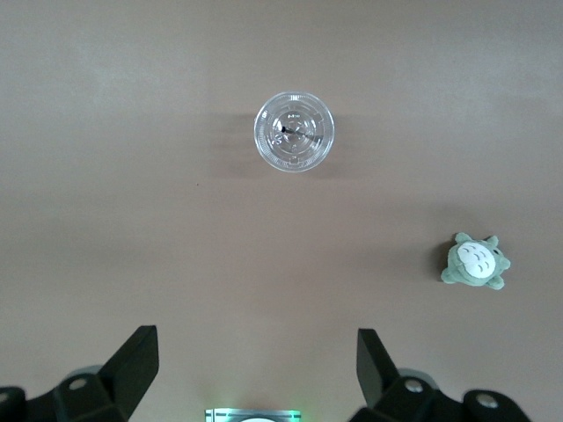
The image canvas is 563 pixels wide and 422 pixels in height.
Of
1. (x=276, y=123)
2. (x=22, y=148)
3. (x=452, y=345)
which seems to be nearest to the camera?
(x=276, y=123)

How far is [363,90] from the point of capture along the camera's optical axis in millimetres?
538

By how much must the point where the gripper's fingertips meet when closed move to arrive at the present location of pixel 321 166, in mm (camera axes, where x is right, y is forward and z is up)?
(74, 405, 136)

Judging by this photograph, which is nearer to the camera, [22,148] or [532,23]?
[532,23]

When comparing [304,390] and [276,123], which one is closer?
[276,123]

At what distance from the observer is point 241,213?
1.927 ft

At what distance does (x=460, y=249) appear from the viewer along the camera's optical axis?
0.563 m

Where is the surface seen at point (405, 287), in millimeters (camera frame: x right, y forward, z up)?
(224, 627, -138)

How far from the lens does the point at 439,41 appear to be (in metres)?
0.522

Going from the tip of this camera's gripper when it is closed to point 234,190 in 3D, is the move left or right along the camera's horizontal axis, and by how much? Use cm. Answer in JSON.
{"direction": "left", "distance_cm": 7.3}

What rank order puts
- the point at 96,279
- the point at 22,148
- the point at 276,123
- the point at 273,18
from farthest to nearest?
the point at 96,279 → the point at 22,148 → the point at 273,18 → the point at 276,123

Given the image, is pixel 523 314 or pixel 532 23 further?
pixel 523 314

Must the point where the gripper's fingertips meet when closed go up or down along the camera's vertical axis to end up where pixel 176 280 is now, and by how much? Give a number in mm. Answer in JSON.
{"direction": "down", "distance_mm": 65}

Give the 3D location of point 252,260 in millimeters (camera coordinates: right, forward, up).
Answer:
(-57, 610, -86)

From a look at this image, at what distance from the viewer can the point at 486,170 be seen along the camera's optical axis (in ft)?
1.879

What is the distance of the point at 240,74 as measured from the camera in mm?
531

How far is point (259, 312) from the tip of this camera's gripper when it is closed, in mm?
492

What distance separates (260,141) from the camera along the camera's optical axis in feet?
1.378

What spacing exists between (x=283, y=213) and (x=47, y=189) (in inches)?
15.97

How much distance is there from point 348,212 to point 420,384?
494mm

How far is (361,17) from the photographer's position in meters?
0.512

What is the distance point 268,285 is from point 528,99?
53.3 centimetres

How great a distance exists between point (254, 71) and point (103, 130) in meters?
0.264

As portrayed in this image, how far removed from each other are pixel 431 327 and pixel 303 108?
1.621 feet

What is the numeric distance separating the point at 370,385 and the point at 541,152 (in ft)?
2.019

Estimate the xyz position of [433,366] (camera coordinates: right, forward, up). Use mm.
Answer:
(297, 671, -306)

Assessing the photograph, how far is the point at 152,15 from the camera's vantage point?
50.9 centimetres
